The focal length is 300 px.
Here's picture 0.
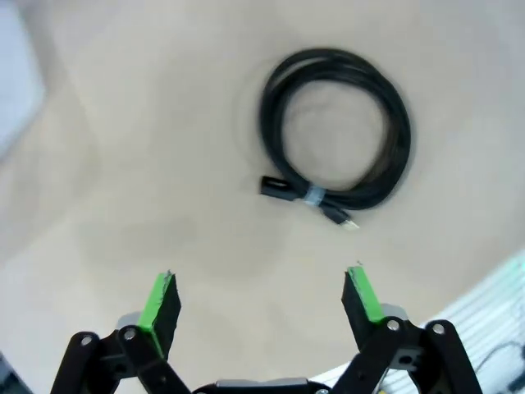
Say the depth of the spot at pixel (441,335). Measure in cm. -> Estimated at 8.4 centimetres.
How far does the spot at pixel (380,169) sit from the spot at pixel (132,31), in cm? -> About 26.6 centimetres.
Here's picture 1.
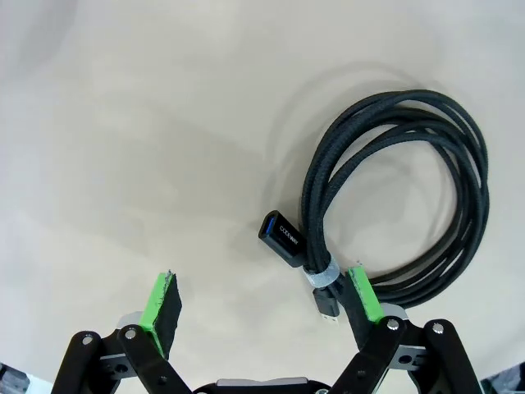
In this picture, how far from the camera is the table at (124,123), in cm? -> Somewhere near 14.1 centimetres.
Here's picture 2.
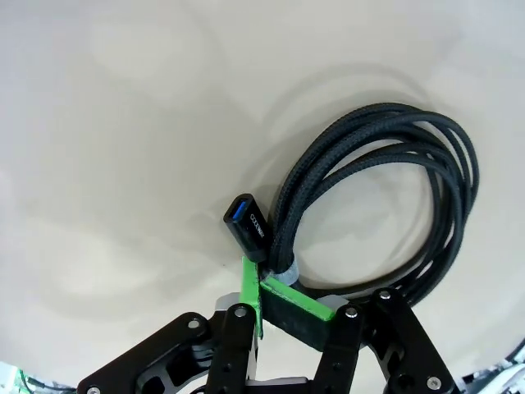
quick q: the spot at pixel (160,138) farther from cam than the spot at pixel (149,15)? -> yep
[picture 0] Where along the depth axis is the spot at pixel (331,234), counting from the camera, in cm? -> About 26.3 centimetres from the camera.
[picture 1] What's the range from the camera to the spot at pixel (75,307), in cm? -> Estimated at 18.1 centimetres.
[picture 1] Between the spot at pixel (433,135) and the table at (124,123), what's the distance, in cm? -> About 16.6 centimetres.
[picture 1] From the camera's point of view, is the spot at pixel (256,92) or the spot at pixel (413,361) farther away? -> The spot at pixel (256,92) sits farther back.
